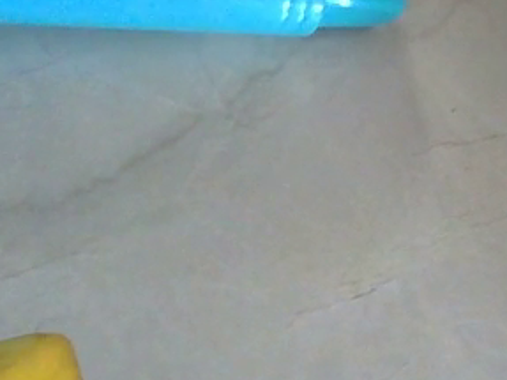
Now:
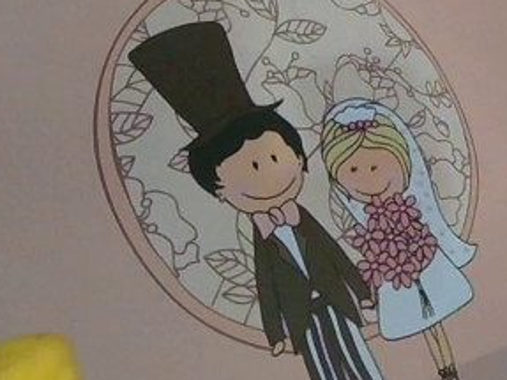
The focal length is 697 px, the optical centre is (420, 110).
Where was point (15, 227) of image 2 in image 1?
out of view
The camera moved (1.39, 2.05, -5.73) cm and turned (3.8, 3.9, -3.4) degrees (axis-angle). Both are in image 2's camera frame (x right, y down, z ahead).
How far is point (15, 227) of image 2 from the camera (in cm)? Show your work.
Match in image 1: out of view, so can't triangulate
Depth ≈ 14.7 cm
